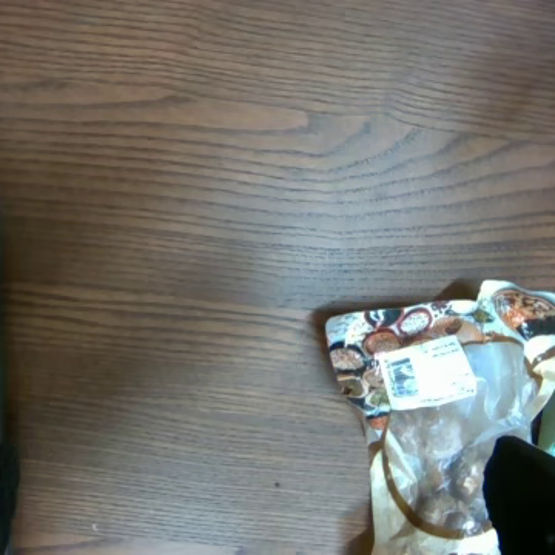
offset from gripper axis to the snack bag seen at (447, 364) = 4.5 inches to the right; 3.9 inches down
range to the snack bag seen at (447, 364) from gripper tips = 8.8 inches
